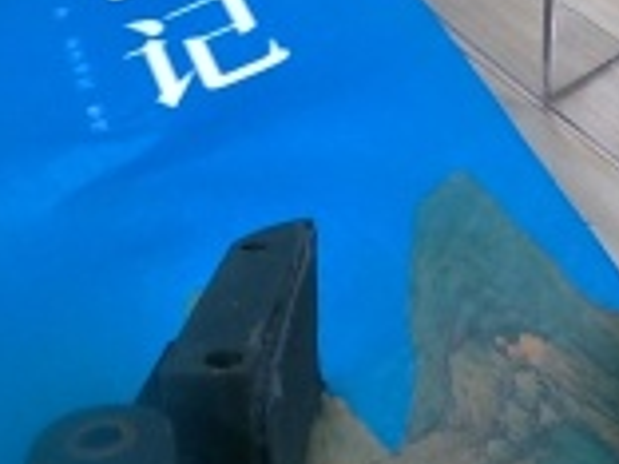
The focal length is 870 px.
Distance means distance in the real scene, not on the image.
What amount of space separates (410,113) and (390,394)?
2.42 inches

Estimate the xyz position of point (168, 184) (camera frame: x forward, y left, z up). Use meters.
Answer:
(0.145, 0.022, 0.008)

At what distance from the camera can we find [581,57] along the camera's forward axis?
282 mm

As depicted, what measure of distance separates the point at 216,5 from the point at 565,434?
0.361 feet

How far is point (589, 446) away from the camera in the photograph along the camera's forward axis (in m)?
0.091

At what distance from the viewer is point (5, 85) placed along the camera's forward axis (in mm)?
163

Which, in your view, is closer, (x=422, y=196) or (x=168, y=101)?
(x=422, y=196)

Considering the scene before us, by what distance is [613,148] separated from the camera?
0.256 meters

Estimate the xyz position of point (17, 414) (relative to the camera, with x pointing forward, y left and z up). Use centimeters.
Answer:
(10.4, 3.3, -2.1)

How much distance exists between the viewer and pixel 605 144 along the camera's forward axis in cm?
25.7

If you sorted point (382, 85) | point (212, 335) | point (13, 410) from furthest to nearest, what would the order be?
point (382, 85) → point (13, 410) → point (212, 335)

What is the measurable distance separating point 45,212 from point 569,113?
17.8cm

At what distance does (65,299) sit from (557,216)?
0.231 ft

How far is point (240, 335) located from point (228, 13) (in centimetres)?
10.4

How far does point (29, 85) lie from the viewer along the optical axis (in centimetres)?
16.2

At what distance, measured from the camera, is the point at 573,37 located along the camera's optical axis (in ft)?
0.947

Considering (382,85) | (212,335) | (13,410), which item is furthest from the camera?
(382,85)

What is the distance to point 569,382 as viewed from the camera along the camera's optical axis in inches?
3.75

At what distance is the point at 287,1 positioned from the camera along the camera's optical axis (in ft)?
0.540

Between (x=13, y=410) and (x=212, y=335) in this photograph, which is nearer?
(x=212, y=335)

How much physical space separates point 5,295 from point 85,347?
0.031 metres

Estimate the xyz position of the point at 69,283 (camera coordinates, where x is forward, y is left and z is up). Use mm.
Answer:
(136, 36, -8)
